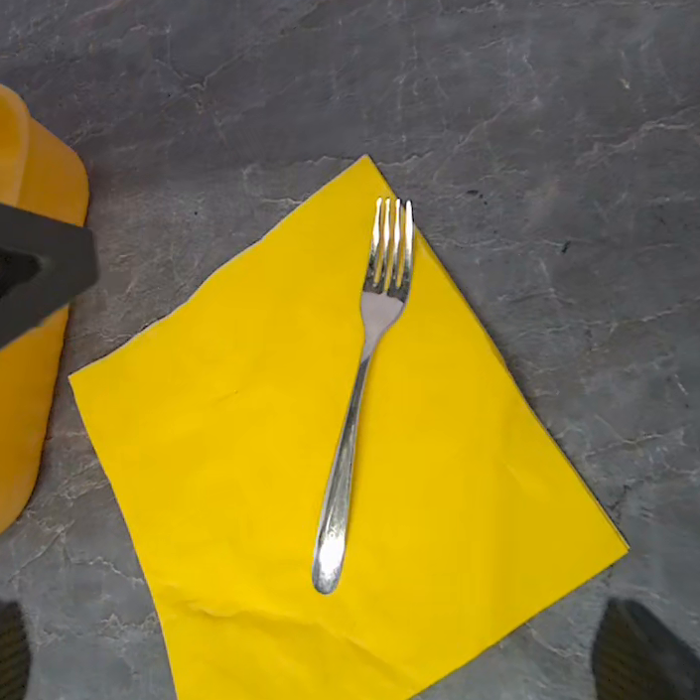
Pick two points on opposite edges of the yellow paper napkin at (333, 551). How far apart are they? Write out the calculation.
Real size ≈ 19.9 cm
Endpoints: (175, 311), (423, 688)
Apparent size = √((423 − 175)² + (688 − 311)²) = 451 px
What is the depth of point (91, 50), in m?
0.454
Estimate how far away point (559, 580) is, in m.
0.256
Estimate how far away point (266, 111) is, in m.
0.378
